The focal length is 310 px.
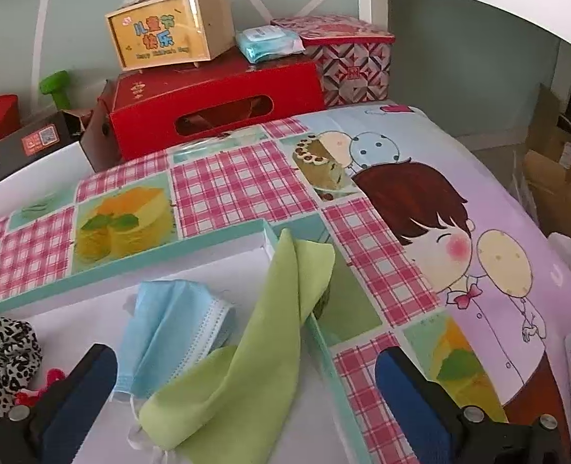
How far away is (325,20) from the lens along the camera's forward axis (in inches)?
21.96

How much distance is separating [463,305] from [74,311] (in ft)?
1.022

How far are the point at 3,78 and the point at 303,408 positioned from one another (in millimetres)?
822

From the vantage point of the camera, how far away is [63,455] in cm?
4.9

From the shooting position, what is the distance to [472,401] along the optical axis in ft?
0.505

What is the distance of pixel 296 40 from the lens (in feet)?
1.445

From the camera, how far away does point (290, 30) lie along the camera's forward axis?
496 mm

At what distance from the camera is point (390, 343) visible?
19.1cm

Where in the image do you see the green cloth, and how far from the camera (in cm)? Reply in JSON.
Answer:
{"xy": [258, 354], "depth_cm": 16.1}

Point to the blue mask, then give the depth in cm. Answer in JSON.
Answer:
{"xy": [170, 329], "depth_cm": 18.0}

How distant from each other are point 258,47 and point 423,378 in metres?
0.499

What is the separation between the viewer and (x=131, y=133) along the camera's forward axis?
1.319ft

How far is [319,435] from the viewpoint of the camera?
153mm

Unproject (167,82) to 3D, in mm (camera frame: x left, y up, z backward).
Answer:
(182, 246, -435)

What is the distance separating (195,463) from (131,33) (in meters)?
0.617

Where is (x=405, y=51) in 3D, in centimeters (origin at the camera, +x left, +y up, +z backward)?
(-34.9, 50.1, -71.7)

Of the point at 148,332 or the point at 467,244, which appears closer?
the point at 148,332

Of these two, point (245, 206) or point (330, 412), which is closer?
point (330, 412)

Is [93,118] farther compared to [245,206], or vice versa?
[93,118]
